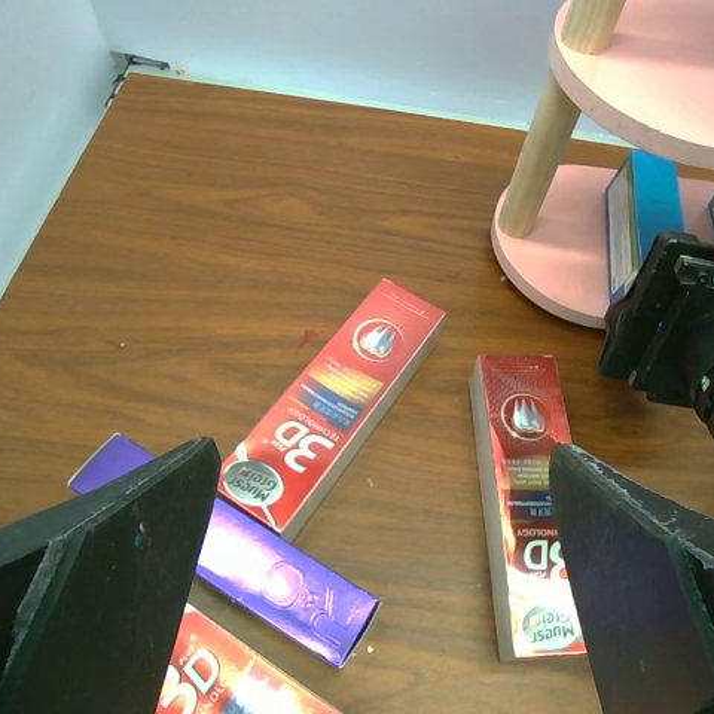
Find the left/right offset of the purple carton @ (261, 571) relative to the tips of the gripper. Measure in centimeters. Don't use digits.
seven centimetres left

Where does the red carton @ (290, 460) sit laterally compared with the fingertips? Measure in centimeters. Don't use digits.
seven centimetres left

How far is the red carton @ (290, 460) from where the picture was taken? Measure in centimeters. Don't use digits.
thirty-six centimetres

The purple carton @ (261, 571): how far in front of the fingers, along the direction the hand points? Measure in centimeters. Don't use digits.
four centimetres

